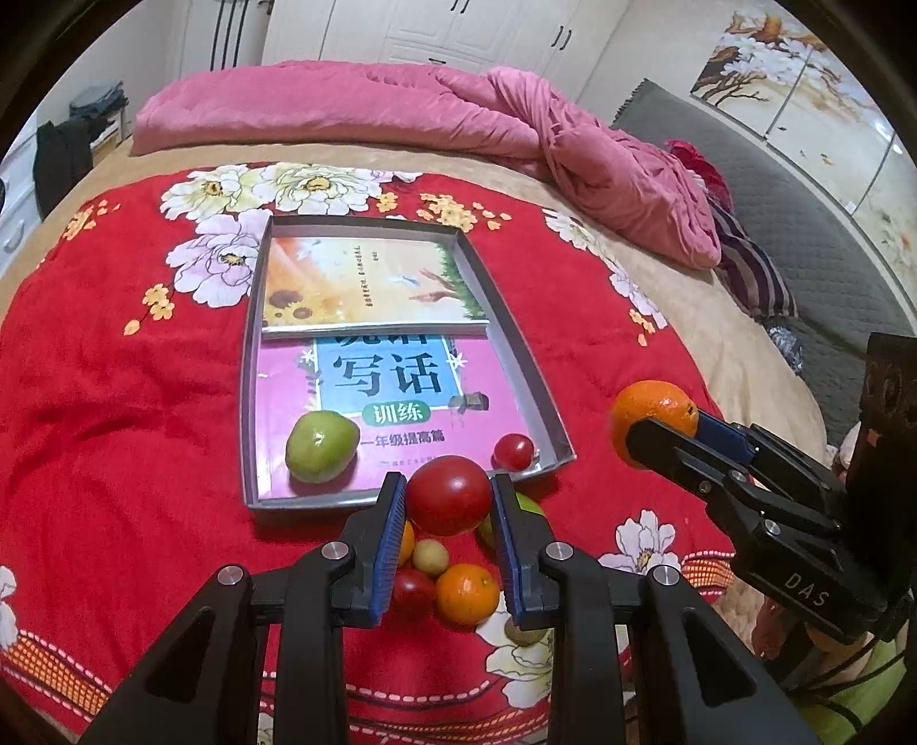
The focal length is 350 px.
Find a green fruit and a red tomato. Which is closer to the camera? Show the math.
Green fruit: pixel (322, 440), depth ≈ 19.3 cm
Red tomato: pixel (447, 495), depth ≈ 10.5 cm
Comparison: 10.5 < 19.3
Closer: red tomato
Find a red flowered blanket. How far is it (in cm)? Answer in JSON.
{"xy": [160, 505], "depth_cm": 16.0}
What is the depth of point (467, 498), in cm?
10.7
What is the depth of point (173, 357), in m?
0.21
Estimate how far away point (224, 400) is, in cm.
22.1
